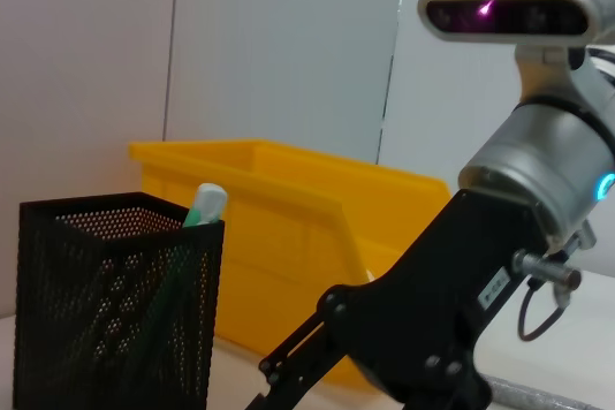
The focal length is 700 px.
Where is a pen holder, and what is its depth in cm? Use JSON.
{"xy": [118, 283], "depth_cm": 31.5}
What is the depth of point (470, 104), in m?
0.866
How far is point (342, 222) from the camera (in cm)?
40.1
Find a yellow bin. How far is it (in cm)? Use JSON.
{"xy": [314, 220], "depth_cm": 41.3}
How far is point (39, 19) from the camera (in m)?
0.453
